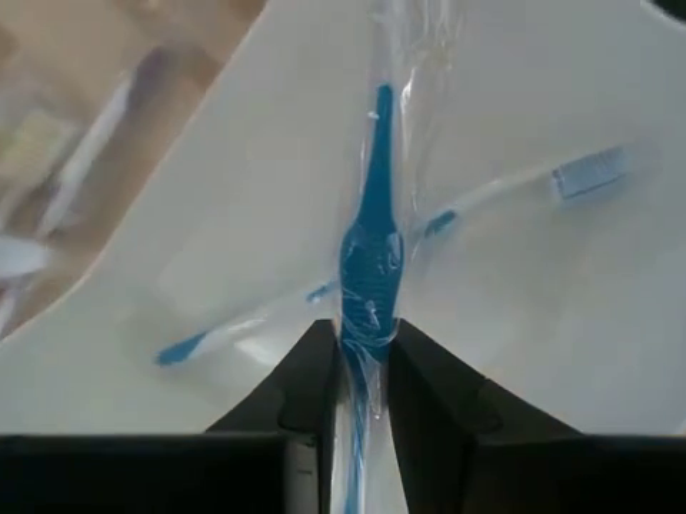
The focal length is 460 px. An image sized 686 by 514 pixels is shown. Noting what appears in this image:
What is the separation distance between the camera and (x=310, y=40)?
0.170 meters

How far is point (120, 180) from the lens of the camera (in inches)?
6.86

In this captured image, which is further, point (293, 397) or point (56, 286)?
point (56, 286)

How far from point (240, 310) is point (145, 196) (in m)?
0.057

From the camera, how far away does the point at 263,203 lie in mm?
175

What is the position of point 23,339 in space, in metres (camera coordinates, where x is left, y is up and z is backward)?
(0.129, -0.033, -0.179)

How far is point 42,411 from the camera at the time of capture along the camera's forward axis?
0.599 ft

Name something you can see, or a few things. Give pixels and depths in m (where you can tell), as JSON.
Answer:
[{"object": "blue toothbrush", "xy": [372, 243]}, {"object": "bin", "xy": [578, 314], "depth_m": 0.181}]

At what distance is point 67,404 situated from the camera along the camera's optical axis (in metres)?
0.182

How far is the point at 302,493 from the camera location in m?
0.042

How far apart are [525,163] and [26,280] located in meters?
0.198

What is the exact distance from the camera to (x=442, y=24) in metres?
0.169

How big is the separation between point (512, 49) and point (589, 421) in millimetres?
146

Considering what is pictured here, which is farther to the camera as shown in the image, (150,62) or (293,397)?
(150,62)

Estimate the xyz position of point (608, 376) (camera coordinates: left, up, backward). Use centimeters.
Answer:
(-10.4, -4.7, -18.4)

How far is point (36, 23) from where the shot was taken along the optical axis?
16.8 centimetres

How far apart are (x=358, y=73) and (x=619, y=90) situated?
0.096m
